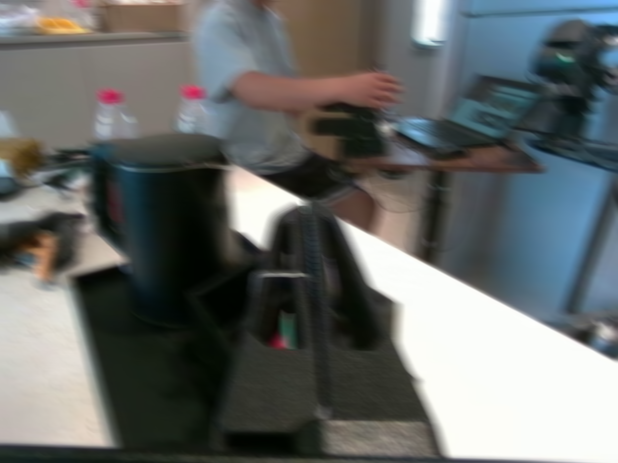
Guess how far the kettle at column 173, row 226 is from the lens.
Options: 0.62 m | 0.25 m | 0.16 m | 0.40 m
0.40 m
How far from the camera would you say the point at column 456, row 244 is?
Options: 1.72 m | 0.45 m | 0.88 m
1.72 m
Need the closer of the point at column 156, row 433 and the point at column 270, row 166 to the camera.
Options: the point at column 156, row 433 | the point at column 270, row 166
the point at column 156, row 433
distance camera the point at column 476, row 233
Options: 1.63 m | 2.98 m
1.63 m
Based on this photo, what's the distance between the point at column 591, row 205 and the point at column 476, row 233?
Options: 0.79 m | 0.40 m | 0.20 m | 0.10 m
0.40 m
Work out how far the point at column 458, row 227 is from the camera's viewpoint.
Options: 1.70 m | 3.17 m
1.70 m
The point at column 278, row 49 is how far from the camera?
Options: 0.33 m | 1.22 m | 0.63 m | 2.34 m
1.22 m
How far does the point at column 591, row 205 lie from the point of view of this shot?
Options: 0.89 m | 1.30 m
1.30 m
